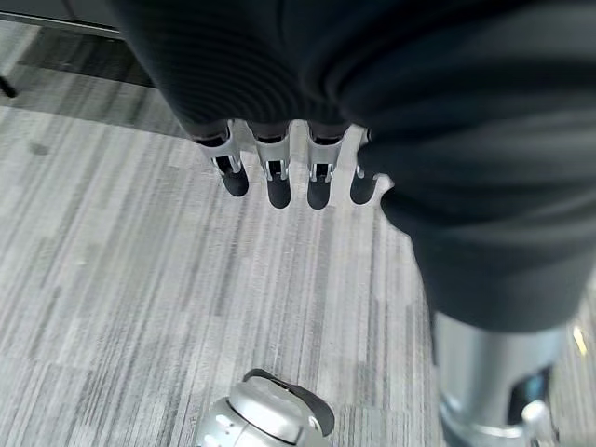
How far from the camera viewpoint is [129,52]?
0.734m

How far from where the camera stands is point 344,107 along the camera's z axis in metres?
0.063

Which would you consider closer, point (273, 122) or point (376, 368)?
point (273, 122)

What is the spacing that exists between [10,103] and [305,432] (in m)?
0.913

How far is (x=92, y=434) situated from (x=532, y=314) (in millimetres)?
631

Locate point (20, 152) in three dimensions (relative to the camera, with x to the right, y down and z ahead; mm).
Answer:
(-603, -189, 610)

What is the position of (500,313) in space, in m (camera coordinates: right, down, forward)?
(0.046, 0.017, 0.068)

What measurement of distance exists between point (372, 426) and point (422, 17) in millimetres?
592

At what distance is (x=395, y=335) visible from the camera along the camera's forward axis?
22.17 inches

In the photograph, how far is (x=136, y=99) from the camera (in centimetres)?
68.8

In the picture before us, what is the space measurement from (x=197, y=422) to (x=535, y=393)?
1.734 ft

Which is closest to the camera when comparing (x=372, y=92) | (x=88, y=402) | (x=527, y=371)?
(x=372, y=92)

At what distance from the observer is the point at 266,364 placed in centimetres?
52.0

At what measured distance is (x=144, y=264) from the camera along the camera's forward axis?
0.560m

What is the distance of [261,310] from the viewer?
551 mm

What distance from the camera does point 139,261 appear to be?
0.560 metres

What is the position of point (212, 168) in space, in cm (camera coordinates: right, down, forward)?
(-20.4, -16.3, 64.6)

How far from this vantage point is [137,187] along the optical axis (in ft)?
2.006

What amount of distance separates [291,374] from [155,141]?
1.896ft

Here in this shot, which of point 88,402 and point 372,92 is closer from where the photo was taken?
point 372,92

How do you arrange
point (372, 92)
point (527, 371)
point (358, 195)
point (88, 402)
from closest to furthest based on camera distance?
1. point (372, 92)
2. point (527, 371)
3. point (358, 195)
4. point (88, 402)

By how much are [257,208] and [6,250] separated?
47.3cm

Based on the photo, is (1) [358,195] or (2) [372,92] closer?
(2) [372,92]
